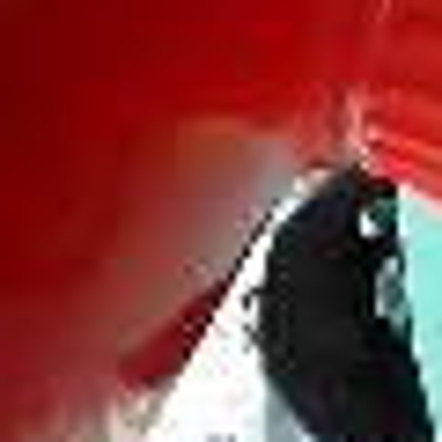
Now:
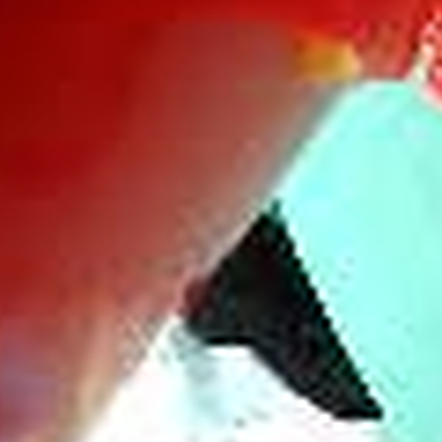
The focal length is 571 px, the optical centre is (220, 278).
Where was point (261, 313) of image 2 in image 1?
[366, 421]
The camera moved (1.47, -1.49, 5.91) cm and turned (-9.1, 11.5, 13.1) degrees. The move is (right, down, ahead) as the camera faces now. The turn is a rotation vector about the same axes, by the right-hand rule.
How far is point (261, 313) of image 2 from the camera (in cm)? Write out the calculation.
In image 1: (366, 421)
Lens distortion: too large to triangulate
Depth ≈ 94.9 cm
